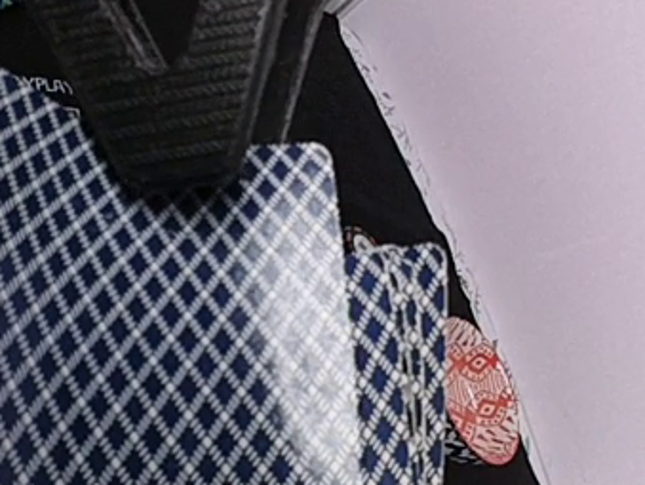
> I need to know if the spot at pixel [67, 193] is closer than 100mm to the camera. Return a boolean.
True
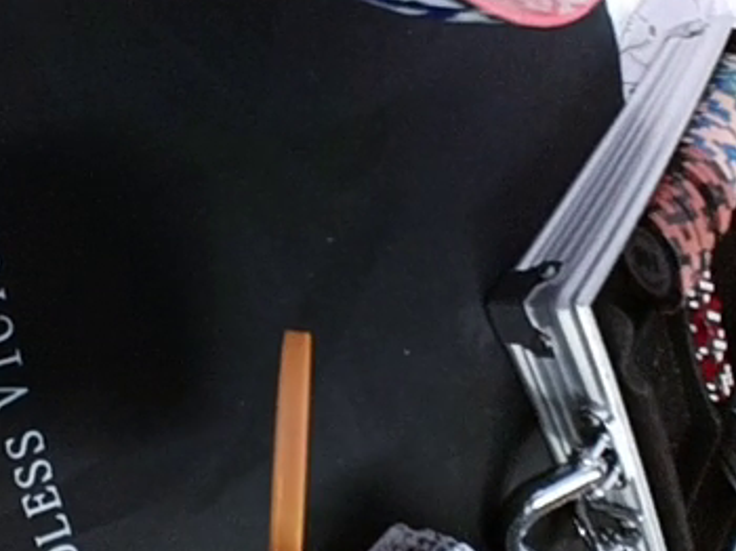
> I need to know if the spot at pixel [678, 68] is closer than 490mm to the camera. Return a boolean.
True
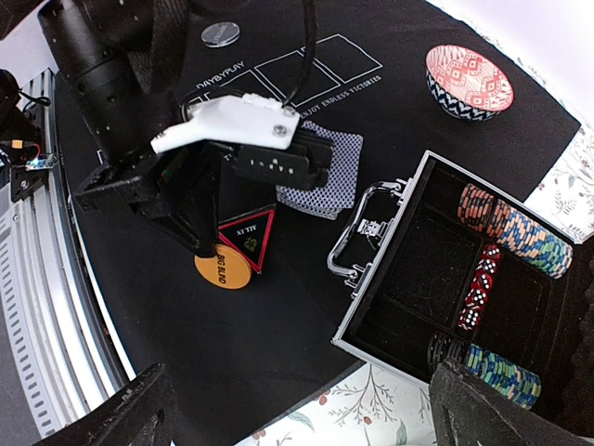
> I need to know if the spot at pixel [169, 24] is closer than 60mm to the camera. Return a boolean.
False
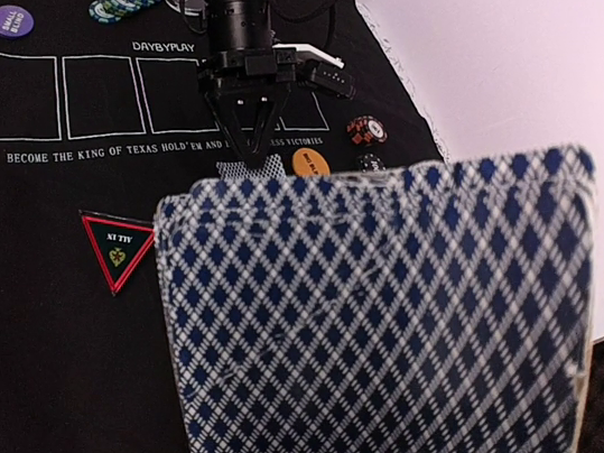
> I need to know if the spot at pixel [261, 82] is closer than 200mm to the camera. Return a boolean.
False
